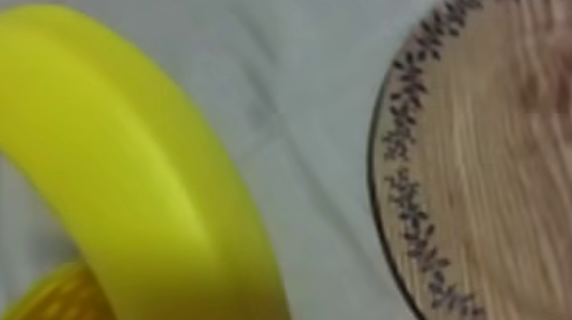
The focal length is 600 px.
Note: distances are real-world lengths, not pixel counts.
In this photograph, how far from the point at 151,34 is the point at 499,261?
0.323m

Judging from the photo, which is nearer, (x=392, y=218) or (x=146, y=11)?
(x=392, y=218)

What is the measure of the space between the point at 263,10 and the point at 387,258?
0.707 ft

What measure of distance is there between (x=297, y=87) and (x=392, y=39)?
0.082 m

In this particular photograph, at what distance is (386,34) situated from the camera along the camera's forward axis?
450 mm

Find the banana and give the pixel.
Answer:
(139, 212)

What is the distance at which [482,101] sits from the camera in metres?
0.423

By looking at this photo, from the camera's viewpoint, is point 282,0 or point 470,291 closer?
point 470,291

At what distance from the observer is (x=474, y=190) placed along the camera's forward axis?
40.9cm

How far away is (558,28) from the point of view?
1.402ft

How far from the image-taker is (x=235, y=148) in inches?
17.65

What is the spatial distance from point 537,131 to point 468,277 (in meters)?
0.118

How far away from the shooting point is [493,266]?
395mm

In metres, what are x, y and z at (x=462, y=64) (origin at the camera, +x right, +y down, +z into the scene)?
(0.132, -0.072, 0.431)

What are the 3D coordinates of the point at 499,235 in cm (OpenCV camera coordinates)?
(15.0, 5.0, 39.9)

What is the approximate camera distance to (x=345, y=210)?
1.390ft

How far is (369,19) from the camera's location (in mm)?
456
